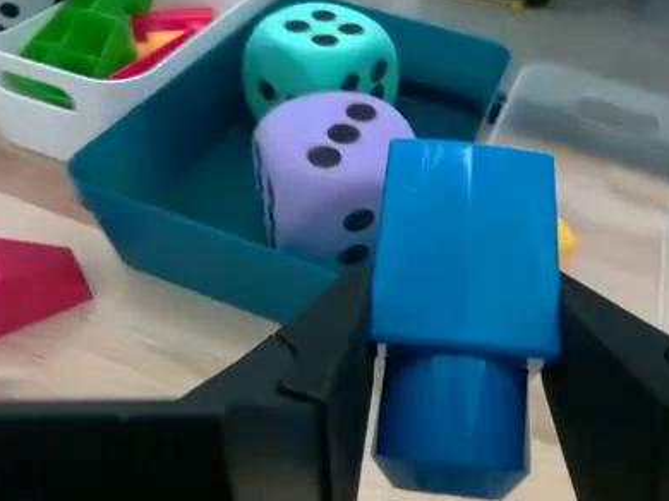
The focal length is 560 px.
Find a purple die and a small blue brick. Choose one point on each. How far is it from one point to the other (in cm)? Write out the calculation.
Purple die: pixel (325, 134), depth ≈ 28.8 cm
Small blue brick: pixel (465, 275), depth ≈ 9.3 cm
Offset in the image plane ≈ 6.7 cm
Depth offset = 28.8 - 9.3 = 19.5 cm
Total distance = √(offset in the image plane² + depth offset²) = √(6.7² + 19.5²) = 20.6 cm
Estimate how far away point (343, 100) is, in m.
0.312
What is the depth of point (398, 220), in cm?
9.8
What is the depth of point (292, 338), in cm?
7.4
